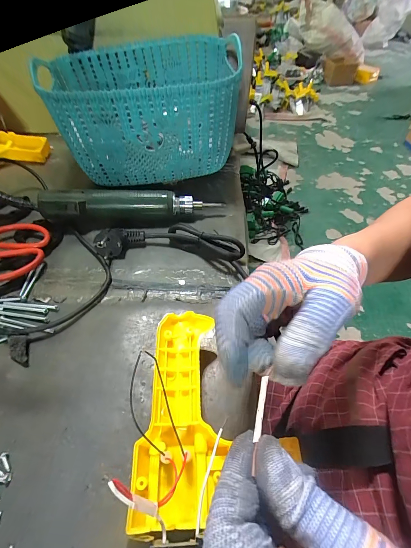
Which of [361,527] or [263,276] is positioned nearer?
[361,527]

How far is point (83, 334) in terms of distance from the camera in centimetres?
28.4

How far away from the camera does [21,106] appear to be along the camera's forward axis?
618 millimetres

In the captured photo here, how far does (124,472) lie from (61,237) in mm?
300

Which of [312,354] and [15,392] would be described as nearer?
[312,354]

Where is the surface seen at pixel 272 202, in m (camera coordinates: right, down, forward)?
(0.381, -0.408, 1.582)

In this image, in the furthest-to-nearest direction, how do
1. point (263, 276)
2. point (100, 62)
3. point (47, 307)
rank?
point (100, 62) → point (47, 307) → point (263, 276)

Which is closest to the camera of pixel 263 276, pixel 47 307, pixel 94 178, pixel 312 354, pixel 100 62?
pixel 312 354

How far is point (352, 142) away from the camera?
2.263 metres

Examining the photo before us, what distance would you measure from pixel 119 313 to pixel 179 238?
0.124 metres

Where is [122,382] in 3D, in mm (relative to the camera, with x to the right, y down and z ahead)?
(-75, 98, 252)

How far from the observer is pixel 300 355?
0.518 ft

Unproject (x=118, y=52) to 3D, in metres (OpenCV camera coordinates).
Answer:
(-0.153, -0.389, 0.485)

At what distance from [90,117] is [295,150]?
2.085 m

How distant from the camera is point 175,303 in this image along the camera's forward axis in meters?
0.314

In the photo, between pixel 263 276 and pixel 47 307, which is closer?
pixel 263 276

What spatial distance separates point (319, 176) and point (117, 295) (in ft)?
6.330

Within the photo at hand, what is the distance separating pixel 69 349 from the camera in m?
0.271

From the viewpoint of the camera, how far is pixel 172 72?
0.513 meters

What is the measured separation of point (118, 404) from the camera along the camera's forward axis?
9.51 inches

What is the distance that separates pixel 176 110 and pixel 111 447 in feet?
1.243

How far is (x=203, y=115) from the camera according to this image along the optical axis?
369 millimetres

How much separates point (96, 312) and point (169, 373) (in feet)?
0.390
